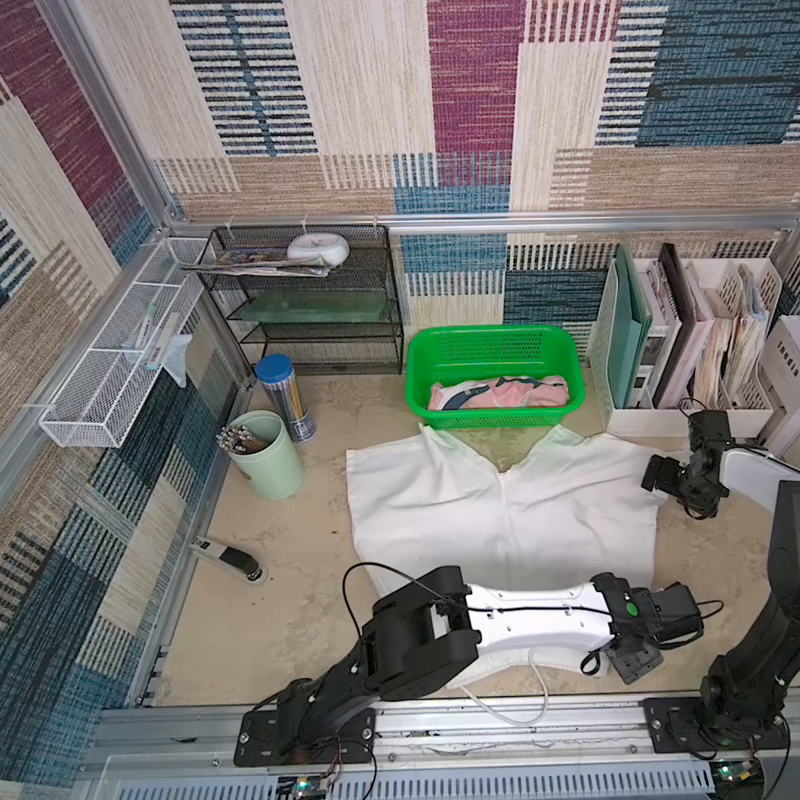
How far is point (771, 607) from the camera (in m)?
0.57
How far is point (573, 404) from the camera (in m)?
1.05
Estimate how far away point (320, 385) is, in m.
1.21
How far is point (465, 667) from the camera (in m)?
0.45
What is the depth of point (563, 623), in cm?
53.9
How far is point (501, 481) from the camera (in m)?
0.99
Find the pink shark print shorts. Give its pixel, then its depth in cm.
(510, 391), 106.8 cm
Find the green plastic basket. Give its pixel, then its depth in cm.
(506, 375), 110.2 cm
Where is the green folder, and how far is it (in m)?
(629, 333), 0.884 m
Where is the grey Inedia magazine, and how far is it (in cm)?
(797, 376), 95.6 cm
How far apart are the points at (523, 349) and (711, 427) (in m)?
0.51
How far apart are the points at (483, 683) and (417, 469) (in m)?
0.42
